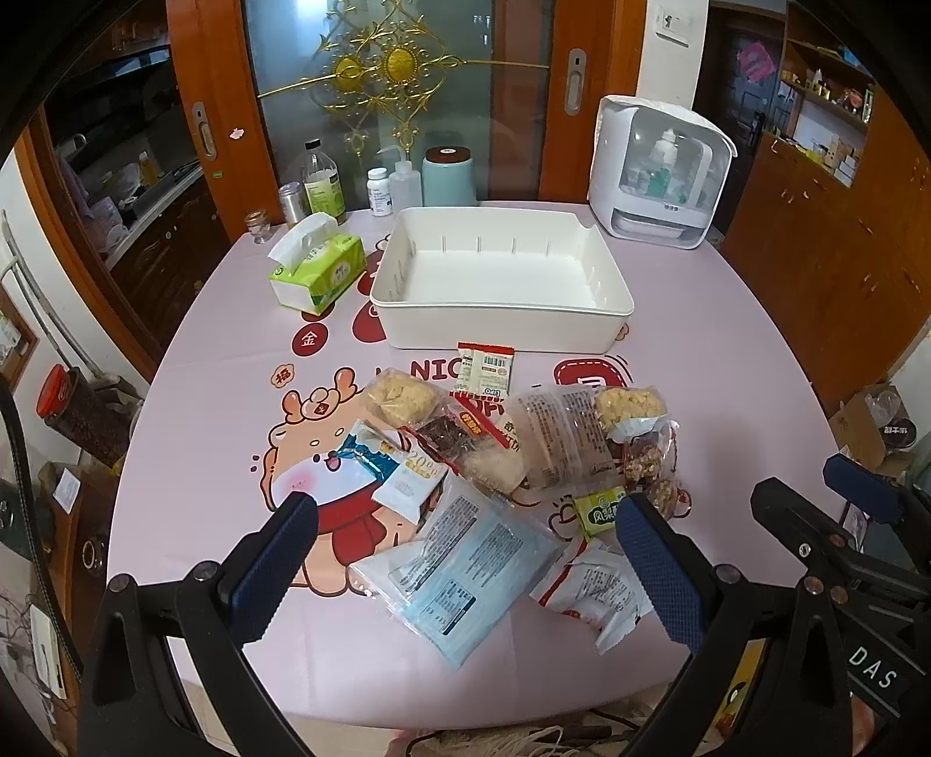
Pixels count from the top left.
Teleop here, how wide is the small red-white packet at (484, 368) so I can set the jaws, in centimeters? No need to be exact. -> 6 cm
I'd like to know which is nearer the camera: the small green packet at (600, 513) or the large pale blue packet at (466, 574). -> the large pale blue packet
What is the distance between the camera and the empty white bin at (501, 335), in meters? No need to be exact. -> 0.43 m
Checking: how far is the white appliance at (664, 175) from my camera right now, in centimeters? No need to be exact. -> 52 cm
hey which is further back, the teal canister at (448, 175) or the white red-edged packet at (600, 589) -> the teal canister
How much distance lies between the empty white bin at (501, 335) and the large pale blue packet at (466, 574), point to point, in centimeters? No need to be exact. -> 27 cm
